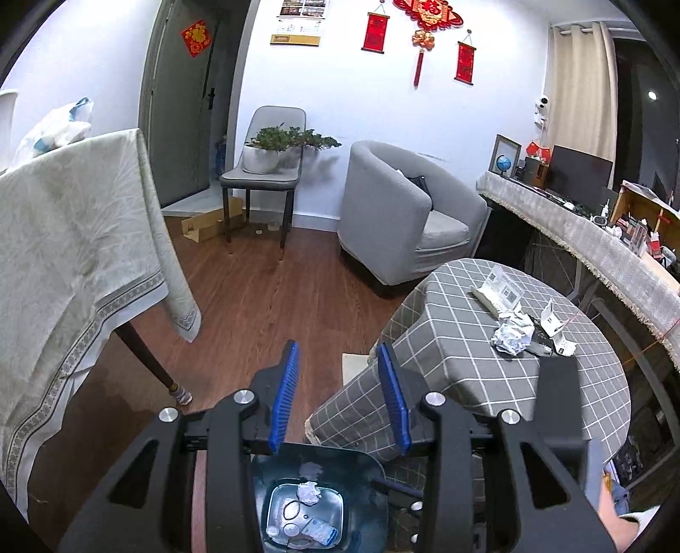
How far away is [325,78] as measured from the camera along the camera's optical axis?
124.0cm

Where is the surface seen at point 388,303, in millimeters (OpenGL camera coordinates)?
(238, -100, -1212)

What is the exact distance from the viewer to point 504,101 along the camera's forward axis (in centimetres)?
123.1

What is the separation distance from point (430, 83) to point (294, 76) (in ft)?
2.810

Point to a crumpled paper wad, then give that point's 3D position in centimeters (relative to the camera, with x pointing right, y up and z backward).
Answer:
(512, 336), at (22.2, -6.9, -27.3)

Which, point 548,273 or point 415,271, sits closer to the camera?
point 415,271

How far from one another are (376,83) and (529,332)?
5.346ft

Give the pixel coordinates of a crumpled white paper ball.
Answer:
(308, 493)

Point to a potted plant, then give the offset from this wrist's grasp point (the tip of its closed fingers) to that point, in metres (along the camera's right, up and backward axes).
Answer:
[272,149], offset (-0.326, 0.693, -1.022)

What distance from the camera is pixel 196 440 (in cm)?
6.1

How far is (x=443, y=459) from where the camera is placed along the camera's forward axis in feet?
0.169

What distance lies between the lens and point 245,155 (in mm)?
1194

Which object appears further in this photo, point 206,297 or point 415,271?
point 415,271

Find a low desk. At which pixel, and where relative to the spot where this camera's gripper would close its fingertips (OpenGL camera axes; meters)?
(488, 383), offset (0.167, -0.077, -0.108)

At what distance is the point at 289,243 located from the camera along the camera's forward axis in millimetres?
1543

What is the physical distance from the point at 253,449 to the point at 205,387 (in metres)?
0.790

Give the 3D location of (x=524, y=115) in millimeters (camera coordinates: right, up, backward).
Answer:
(1378, 1232, -1260)

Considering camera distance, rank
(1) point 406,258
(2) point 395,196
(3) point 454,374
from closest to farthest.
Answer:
(3) point 454,374 < (2) point 395,196 < (1) point 406,258

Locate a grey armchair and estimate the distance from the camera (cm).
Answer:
(404, 216), 97.9 cm

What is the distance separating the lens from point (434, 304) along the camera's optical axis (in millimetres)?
349

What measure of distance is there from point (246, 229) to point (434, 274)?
1458mm

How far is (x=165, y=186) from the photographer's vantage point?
1.807 m
